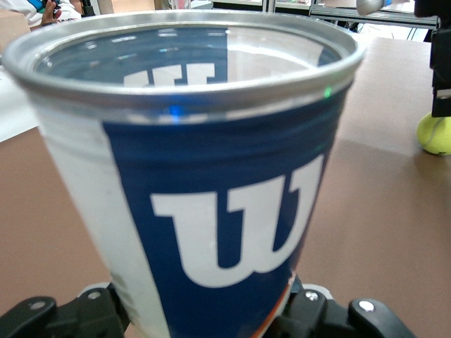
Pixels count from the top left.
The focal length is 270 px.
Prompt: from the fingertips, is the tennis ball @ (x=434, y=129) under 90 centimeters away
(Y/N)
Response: Y

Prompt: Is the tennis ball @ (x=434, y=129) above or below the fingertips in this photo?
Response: above

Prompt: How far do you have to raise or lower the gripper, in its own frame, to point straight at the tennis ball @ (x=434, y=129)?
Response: 10.1 centimeters up

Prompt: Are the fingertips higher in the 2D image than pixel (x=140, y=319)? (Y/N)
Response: Y

